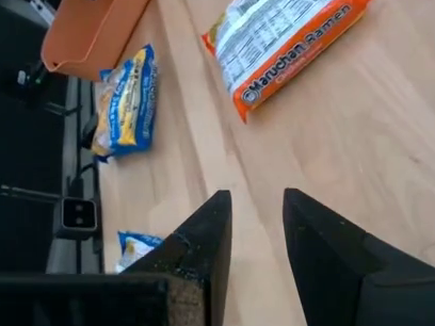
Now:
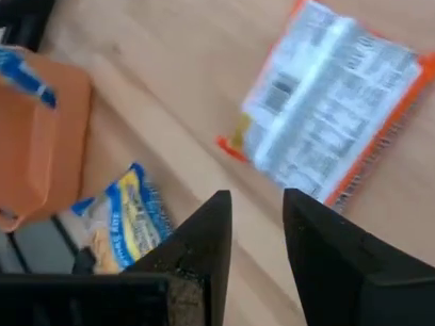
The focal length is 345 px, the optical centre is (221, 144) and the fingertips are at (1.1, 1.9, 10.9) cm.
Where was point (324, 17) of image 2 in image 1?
out of view
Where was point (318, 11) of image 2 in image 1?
out of view
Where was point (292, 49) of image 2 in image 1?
out of view
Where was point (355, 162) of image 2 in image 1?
[272, 56]
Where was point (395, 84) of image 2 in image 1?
out of view
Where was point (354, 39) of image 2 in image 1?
out of view
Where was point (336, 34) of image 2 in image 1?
out of view
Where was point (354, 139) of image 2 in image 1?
[278, 37]
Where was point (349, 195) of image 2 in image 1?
[262, 85]
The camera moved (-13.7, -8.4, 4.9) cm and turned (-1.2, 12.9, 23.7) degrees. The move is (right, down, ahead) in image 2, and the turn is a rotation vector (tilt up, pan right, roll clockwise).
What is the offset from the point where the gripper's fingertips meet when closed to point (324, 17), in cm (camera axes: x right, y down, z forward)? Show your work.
Same point in image 1: out of view, so can't triangulate
Estimated depth: about 23.3 cm
Right of the camera = (x - centre x) * depth / focal length = (324 - 221) * 23.3 / 345 = 7.0 cm
Down from the camera = (y - centre y) * depth / focal length = (17 - 144) * 23.3 / 345 = -8.6 cm
From the fingertips = (right, down, depth) - fingertips = (7.0, -8.6, 23.3) - (1.1, 1.9, 10.9) = (5.9, -10.5, 12.4) cm
Between the fingers? no
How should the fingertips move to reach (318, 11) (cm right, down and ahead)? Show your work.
Same point in image 1: out of view, so can't triangulate
Estimated depth: about 23.6 cm
Right of the camera = (x - centre x) * depth / focal length = (318 - 221) * 23.6 / 345 = 6.6 cm
Down from the camera = (y - centre y) * depth / focal length = (11 - 144) * 23.6 / 345 = -9.1 cm
From the fingertips = (right, down, depth) - fingertips = (6.6, -9.1, 23.6) - (1.1, 1.9, 10.9) = (5.5, -11.0, 12.7) cm
Between the fingers? no
